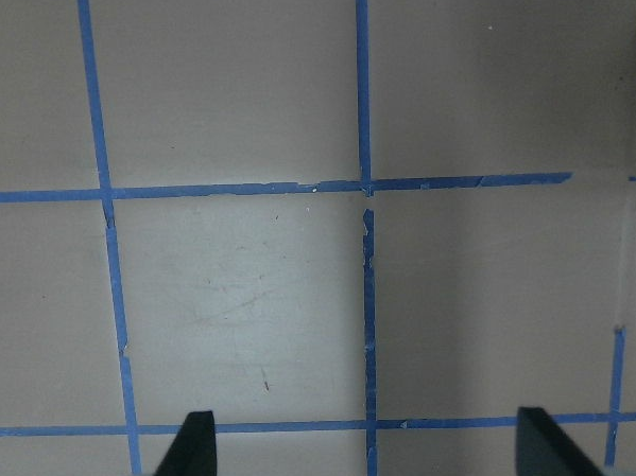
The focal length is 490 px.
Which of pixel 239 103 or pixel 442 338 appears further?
pixel 442 338

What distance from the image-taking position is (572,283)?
464 mm

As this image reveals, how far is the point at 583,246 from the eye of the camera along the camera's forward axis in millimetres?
457

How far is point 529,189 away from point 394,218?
0.126m

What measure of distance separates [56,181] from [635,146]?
1.743 feet

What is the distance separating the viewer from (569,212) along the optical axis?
0.452m

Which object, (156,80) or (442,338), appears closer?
(156,80)

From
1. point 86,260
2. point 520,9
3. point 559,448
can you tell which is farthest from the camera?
point 86,260

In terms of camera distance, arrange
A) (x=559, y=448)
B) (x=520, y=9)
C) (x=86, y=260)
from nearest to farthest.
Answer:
(x=559, y=448), (x=520, y=9), (x=86, y=260)

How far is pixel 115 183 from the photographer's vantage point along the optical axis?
1.502 ft

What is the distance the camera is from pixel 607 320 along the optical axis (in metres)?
0.470

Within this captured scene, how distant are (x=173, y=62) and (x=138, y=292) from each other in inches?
8.53

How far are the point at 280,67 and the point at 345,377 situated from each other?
301 millimetres

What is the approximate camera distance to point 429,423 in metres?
0.494

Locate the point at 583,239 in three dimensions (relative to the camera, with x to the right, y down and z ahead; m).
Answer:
(0.249, 0.001, 0.456)

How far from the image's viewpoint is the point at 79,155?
454mm

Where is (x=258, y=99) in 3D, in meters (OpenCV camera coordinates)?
(-0.053, -0.124, 0.441)

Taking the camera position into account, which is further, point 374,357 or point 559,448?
point 374,357

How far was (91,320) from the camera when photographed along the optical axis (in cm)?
48.3

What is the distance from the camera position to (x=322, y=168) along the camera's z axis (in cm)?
45.1

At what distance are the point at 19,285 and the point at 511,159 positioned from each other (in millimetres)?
480

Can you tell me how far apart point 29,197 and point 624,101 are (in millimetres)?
551

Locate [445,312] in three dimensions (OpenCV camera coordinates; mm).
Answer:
(123, 72, 472)
